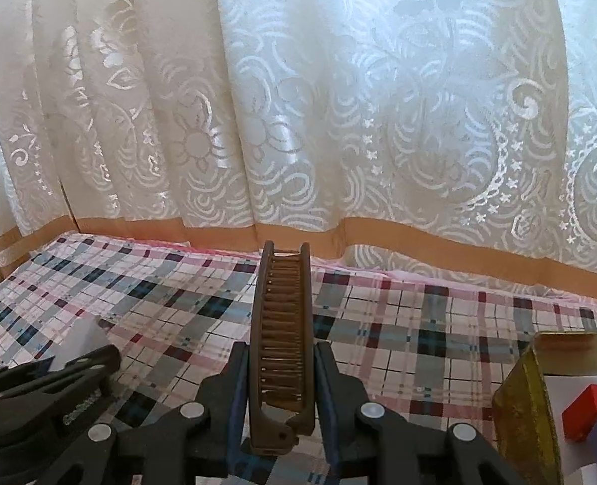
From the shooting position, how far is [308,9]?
0.605 feet

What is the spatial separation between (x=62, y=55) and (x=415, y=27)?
375 millimetres

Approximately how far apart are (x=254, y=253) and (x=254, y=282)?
0.043 m

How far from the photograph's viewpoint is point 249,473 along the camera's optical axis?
0.399ft

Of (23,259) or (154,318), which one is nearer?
(154,318)

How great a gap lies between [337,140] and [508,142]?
0.455 feet

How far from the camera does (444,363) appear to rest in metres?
0.178

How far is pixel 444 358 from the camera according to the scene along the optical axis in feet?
0.595

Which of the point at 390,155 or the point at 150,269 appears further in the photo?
the point at 150,269

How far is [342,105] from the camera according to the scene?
9.18 inches

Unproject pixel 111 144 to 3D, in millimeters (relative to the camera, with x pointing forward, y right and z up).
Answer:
(292, -208, 117)

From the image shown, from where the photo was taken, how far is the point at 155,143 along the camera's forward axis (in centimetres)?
28.0

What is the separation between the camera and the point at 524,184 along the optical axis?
0.191 m

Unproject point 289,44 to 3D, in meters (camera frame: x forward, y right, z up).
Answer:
(0.190, -0.004, 0.143)

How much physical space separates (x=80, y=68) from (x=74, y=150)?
0.112 metres

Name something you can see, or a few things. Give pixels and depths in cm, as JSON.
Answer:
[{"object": "brown comb", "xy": [283, 328], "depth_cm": 11.7}, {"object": "gold box", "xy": [526, 408], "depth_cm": 10.4}]

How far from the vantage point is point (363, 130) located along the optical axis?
24.1 cm

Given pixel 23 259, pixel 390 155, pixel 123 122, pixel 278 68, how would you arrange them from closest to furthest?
pixel 278 68, pixel 390 155, pixel 123 122, pixel 23 259
